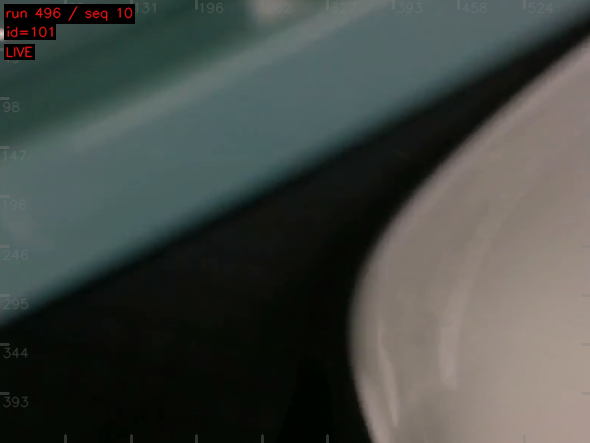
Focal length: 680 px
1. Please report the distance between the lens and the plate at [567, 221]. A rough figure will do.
17 cm, roughly.
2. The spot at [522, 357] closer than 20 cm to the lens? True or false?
True
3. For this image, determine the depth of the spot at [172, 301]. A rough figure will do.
About 14 cm.
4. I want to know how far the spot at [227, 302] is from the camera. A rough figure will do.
I'd estimate 15 cm.
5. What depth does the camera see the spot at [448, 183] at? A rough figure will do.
It's 16 cm away.
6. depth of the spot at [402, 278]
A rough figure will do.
16 cm from the camera.
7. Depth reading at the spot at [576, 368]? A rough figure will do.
Roughly 18 cm from the viewpoint.
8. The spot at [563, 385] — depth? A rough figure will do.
Depth: 17 cm.
